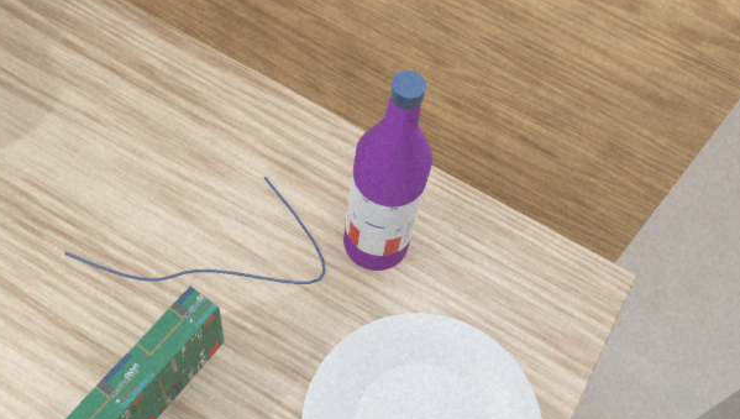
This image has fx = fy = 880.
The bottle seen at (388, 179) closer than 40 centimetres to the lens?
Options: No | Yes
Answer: No
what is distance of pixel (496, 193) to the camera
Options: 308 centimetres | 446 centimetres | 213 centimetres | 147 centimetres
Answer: 147 centimetres
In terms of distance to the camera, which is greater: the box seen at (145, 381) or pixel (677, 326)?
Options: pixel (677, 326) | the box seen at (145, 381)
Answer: pixel (677, 326)
